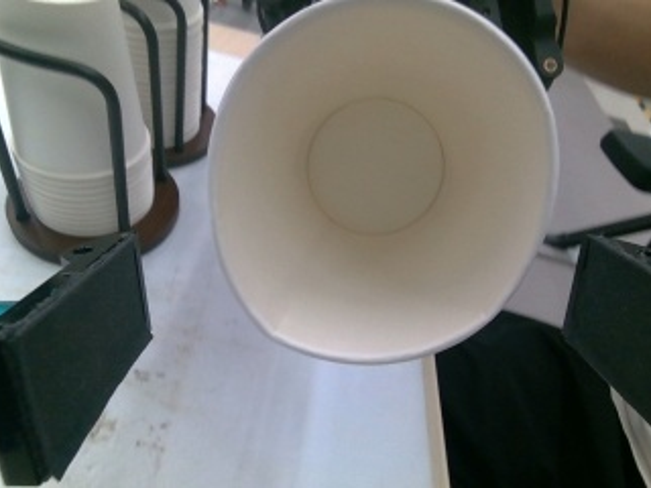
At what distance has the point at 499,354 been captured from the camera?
42.6 cm

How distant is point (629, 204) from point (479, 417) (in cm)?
151.3

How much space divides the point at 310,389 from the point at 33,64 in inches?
8.31

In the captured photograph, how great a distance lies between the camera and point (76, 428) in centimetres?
6.9

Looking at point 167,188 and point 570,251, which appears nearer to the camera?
point 167,188

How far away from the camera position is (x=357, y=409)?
0.25m

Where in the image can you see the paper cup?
(383, 184)

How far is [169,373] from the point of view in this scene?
0.784ft

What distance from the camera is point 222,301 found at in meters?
0.28

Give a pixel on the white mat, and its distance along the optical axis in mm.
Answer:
(220,405), 234 mm

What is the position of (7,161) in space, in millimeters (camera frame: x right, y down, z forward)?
(-176, -46, 237)

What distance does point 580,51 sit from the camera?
32.3 cm

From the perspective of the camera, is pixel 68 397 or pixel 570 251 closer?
pixel 68 397

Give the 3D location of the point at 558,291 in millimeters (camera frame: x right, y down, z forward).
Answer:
(615, 126, 1176)

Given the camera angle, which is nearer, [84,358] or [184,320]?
[84,358]

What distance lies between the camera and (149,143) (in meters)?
0.27

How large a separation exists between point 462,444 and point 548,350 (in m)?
0.15

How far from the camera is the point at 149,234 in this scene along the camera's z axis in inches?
11.18

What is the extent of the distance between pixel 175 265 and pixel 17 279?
90 millimetres
